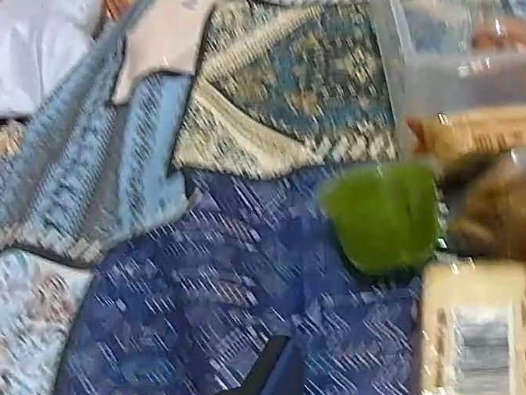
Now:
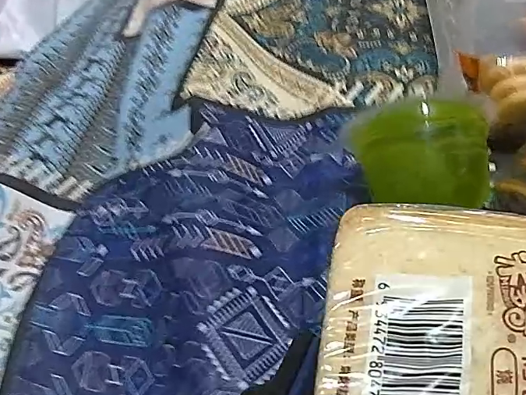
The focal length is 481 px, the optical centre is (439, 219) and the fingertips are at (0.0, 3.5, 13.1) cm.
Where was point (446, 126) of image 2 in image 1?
[400, 184]
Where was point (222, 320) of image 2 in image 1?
[229, 356]
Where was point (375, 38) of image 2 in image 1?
[339, 95]
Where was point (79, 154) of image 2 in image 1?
[87, 219]
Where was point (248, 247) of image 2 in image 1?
[246, 295]
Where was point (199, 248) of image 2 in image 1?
[206, 300]
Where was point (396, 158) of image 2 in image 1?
[361, 214]
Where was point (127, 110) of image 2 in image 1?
[126, 177]
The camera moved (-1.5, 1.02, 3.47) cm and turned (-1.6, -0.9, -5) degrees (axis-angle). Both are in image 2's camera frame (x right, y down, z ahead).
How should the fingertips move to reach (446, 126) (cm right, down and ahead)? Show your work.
Match in image 1: (400, 184)
Lens distortion: small
Corrected for the turn = (400, 184) rotated by (1.6, 0.9, 5) degrees = (411, 168)
Disparity in y = 168 - 126 = 42 px
Pixels from centre = 168 - 219 = -51 px
Depth = (focal length * move down - pixels from centre * move ahead) / disparity = (481 * 1.02 - (-51) * 3.47) / 42 = (490.62 - (-176.97)) / 42 = 667.59 / 42 = 15.9 cm
Right of the camera = (x - centre x) * depth / focal length = (446 - 439) * 15.9 / 481 = 0.2 cm
Down from the camera = (y - centre y) * depth / focal length = (126 - 219) * 15.9 / 481 = -3.1 cm
From the fingertips = (right, down, depth) - fingertips = (0.2, -3.1, 15.9) - (0.0, 3.5, 13.1) = (0.2, -6.6, 2.8) cm
Would closing now pinch that exact spot? no
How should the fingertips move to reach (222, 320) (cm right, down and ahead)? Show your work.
Match in image 1: (229, 356)
Lens distortion: too large to triangulate
Estimated depth ~ 14.9 cm
Right of the camera ~ -7.4 cm
Down from the camera ~ 3.4 cm
From the fingertips = (right, down, depth) - fingertips = (-7.4, 3.4, 14.9) - (0.0, 3.5, 13.1) = (-7.4, -0.1, 1.8) cm
Would closing now pinch that exact spot? no
